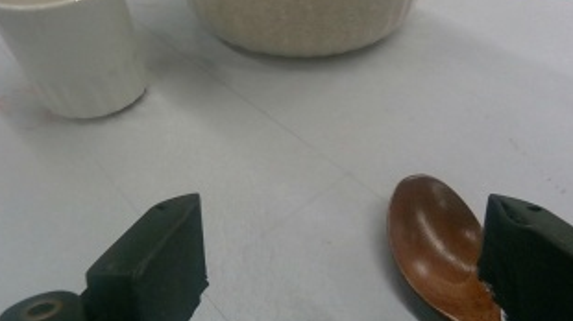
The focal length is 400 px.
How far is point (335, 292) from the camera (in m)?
0.165
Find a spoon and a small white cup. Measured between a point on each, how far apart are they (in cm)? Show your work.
Spoon: pixel (435, 235), depth: about 16.5 cm
Small white cup: pixel (60, 15), depth: about 18.4 cm
Gap across the image: about 19.4 cm
Depth gap = 18.4 - 16.5 = 1.9 cm
Total distance = sqrt(gap across the image^2 + depth gap^2) = sqrt(19.4^2 + 1.9^2) = 19.5 cm
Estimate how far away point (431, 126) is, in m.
0.233
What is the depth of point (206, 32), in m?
0.302
